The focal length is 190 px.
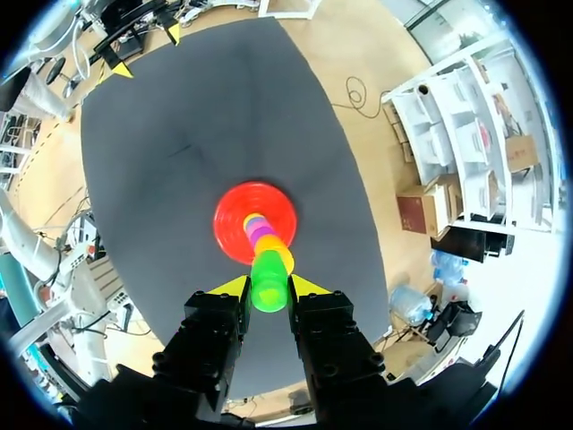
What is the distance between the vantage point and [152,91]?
0.33m

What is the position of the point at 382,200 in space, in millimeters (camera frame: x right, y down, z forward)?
(812, -72, 1283)

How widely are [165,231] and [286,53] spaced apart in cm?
53.4

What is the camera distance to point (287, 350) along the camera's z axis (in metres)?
0.43

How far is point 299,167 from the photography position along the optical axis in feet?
1.33

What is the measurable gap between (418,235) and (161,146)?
1.92 metres

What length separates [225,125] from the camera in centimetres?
37.3

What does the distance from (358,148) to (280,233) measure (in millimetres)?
1110

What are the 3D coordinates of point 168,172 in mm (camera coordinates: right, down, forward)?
(-233, -81, 359)

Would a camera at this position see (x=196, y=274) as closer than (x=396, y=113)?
Yes

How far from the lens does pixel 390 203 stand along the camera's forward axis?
1.30 metres

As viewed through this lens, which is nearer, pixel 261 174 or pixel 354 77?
pixel 261 174

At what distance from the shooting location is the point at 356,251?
44.0 cm

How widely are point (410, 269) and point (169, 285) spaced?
1.91 metres

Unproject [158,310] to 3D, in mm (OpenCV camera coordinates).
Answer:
(-305, 261, 368)

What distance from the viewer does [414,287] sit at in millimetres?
1460

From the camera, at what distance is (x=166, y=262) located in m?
0.37

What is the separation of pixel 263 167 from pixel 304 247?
0.20 metres

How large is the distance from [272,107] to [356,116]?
1096 millimetres

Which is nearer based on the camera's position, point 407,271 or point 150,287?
point 150,287

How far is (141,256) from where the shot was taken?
1.170 feet

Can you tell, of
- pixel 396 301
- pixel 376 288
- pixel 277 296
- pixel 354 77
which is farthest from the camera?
pixel 396 301

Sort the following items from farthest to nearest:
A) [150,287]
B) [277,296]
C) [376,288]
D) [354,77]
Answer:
[354,77] → [376,288] → [150,287] → [277,296]
